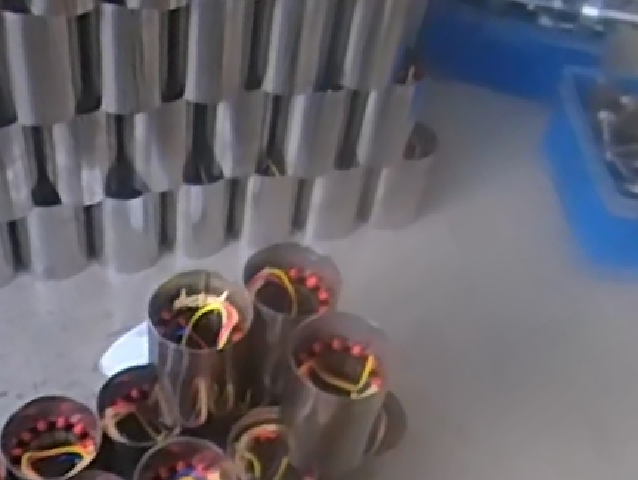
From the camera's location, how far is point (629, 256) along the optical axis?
1.11 m

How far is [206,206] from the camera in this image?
3.581 ft

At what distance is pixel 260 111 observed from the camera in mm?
1018

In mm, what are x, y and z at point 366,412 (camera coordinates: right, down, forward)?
(41, 150, 772)

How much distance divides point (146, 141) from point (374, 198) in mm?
320

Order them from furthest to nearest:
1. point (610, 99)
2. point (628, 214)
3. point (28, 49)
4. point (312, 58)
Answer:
point (610, 99)
point (628, 214)
point (312, 58)
point (28, 49)

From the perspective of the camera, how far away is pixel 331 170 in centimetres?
112.0

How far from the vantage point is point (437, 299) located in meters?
1.19

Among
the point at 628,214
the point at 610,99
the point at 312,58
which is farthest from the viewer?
the point at 610,99

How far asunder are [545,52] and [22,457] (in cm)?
95.1

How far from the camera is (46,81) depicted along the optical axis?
887mm

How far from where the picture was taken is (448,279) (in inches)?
47.04

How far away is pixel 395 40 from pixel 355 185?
0.709 feet

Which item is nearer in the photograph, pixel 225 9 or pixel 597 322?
pixel 225 9

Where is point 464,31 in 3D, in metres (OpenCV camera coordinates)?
(0.220, -0.317, 1.385)

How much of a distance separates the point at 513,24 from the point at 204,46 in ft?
1.97

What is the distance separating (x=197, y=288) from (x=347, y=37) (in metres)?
0.34

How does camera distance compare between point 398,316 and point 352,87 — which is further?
point 398,316

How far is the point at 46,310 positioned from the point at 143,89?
1.019 feet

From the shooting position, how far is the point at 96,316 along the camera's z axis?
3.487ft

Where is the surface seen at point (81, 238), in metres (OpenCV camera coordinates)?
(-0.287, -0.002, 1.065)

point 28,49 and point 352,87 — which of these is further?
point 352,87

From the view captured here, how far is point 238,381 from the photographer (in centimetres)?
88.5
